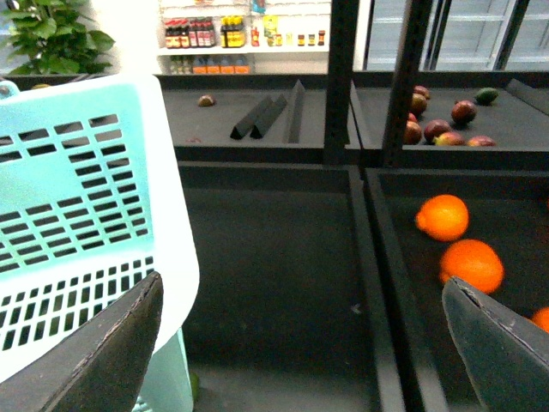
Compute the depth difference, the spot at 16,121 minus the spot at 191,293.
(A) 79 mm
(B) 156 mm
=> (B) 156 mm
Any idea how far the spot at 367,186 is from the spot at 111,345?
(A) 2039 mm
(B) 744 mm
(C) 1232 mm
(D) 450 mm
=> (B) 744 mm
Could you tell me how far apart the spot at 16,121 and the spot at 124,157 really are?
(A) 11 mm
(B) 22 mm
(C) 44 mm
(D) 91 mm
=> (D) 91 mm
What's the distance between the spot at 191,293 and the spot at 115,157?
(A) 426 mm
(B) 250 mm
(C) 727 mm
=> (B) 250 mm
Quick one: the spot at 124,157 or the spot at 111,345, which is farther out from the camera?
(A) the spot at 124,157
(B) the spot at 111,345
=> (A) the spot at 124,157
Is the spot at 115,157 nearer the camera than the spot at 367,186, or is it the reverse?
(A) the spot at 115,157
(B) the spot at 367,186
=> (A) the spot at 115,157
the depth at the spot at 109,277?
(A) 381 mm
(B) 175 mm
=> (A) 381 mm
